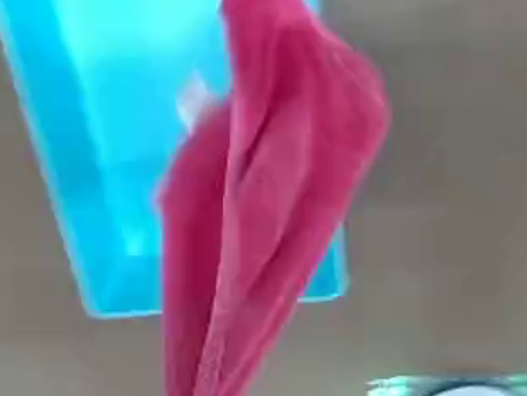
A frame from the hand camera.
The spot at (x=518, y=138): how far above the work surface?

0.000 m.

